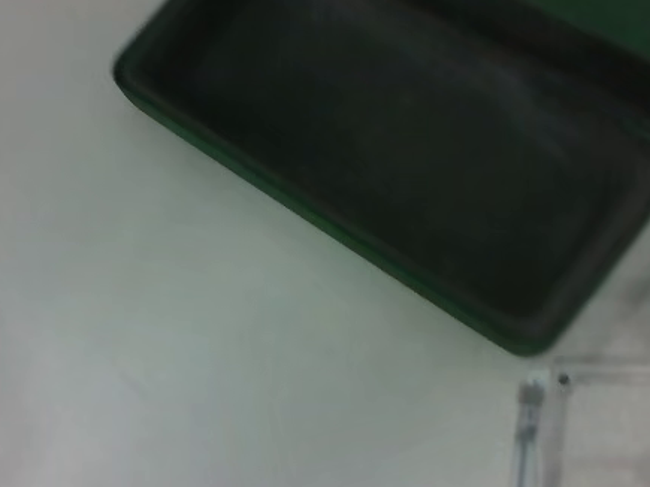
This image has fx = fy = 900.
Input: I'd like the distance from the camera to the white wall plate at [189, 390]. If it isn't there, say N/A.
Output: N/A
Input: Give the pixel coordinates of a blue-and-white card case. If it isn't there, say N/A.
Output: N/A
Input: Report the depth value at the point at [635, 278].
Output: around 247 mm
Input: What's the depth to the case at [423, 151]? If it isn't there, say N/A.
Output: around 265 mm
